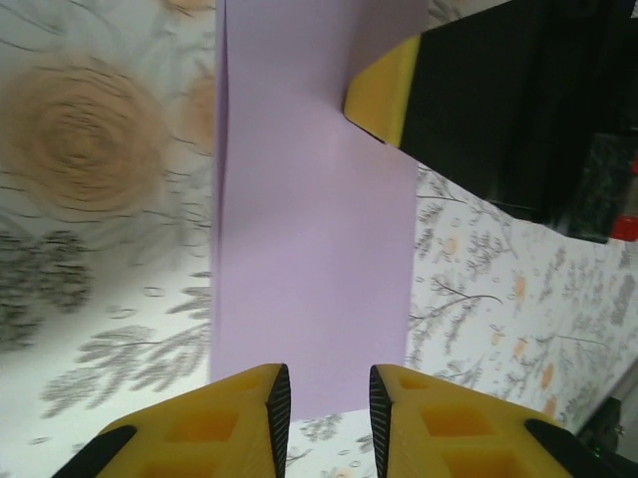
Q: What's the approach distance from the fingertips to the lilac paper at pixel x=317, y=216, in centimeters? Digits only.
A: 7.4
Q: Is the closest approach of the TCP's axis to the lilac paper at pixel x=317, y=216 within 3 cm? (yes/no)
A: Yes.
